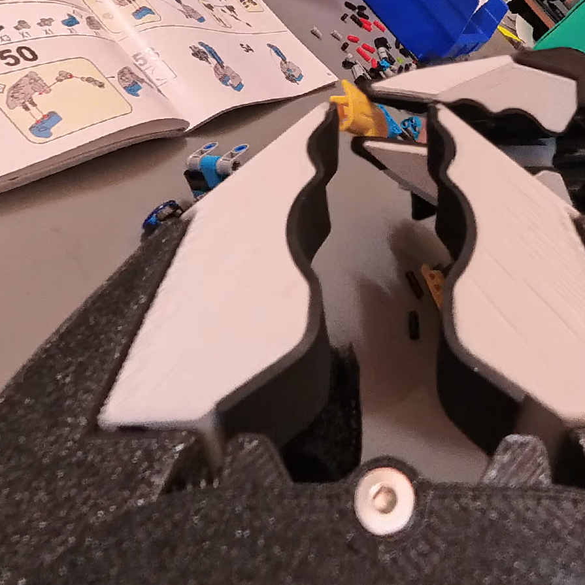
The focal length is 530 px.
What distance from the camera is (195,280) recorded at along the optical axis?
0.087 m

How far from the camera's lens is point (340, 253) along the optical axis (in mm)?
291

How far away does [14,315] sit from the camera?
181 millimetres

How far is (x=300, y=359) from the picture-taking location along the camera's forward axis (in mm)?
75

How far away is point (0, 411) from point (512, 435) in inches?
2.49

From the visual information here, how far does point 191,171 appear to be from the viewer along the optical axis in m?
0.228

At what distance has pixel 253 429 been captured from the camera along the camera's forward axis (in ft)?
0.245

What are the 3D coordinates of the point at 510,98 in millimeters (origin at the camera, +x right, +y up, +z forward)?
(81, 72, 175)

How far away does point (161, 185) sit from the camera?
0.238 meters

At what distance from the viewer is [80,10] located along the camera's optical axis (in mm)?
233

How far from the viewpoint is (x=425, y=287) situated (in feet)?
1.071

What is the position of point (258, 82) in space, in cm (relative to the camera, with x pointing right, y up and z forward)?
(-2.1, 13.1, 31.1)

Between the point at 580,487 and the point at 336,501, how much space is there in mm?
30

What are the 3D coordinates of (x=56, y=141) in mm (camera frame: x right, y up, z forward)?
(-81, 56, 195)
